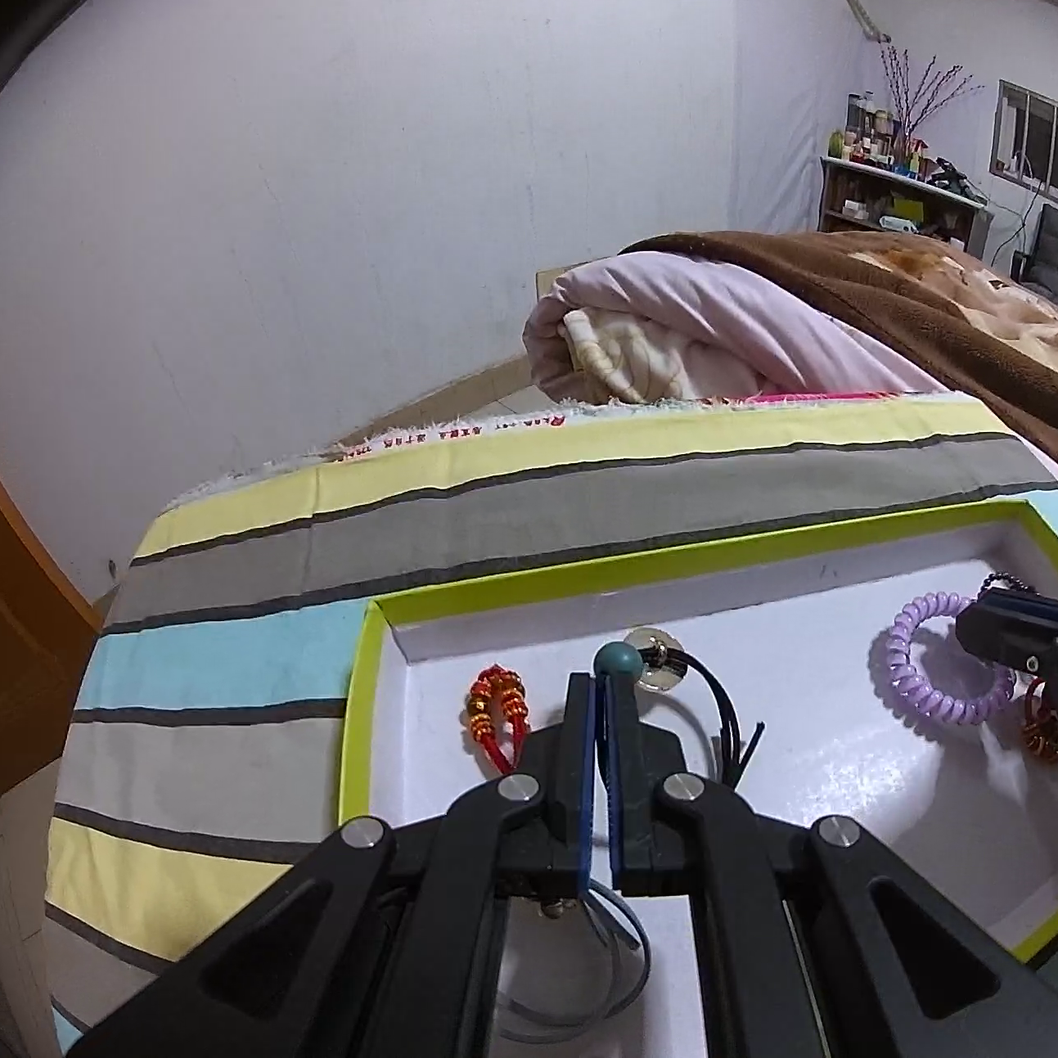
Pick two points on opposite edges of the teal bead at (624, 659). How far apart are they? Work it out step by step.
Actual size: about 1.3 cm
Edge pixels: (594, 656), (643, 662)
Apparent size = sqrt((643 - 594)^2 + (662 - 656)^2) = 49 px
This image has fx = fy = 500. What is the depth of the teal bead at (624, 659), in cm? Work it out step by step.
Depth = focal length * actual size / apparent size = 500 * 1.3 / 49 = 13.3 cm
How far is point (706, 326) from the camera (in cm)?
43.0
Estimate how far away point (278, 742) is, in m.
0.14
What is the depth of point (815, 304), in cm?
42.5
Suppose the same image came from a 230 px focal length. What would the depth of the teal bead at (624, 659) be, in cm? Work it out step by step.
Depth = focal length * actual size / apparent size = 230 * 1.3 / 49 = 6.1 cm
